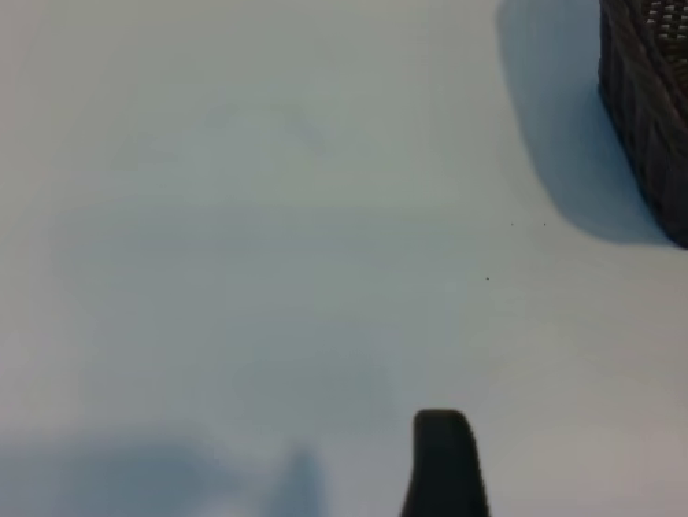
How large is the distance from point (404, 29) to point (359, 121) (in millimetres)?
74

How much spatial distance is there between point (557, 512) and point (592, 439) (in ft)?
0.107

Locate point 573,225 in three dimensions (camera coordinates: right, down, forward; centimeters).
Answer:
(10.6, -1.5, 33.3)

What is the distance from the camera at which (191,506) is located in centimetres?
25.9

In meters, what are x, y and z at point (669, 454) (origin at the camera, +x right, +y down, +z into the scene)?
(0.124, 0.075, 0.282)

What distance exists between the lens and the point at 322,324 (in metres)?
0.298

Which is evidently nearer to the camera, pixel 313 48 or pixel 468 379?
pixel 468 379

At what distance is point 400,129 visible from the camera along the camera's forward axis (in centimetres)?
35.5

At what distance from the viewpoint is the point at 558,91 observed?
14.79 inches

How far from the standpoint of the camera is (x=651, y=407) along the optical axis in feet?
0.954

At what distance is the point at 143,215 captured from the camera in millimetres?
319

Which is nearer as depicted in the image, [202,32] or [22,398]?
[22,398]

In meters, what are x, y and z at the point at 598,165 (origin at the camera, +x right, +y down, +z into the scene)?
(0.125, -0.046, 0.352)

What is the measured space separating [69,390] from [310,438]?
0.096m

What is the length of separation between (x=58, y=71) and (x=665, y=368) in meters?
0.318

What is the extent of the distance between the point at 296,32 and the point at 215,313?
0.572ft

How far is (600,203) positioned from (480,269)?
2.85 inches

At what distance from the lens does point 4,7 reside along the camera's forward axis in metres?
0.380

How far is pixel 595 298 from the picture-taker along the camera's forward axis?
1.031 feet

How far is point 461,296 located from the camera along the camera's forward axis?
309 millimetres
